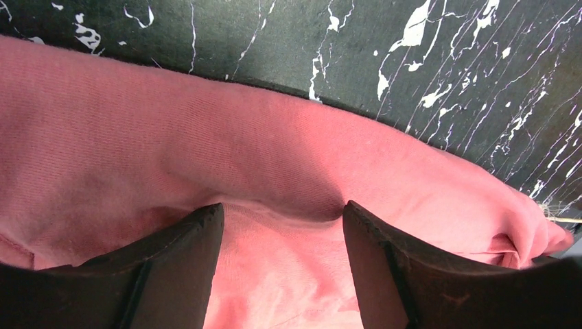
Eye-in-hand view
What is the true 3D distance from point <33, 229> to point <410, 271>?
That's roughly 12.6 cm.
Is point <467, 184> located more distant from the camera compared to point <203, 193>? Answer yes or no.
yes
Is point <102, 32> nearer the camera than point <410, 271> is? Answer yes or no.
no
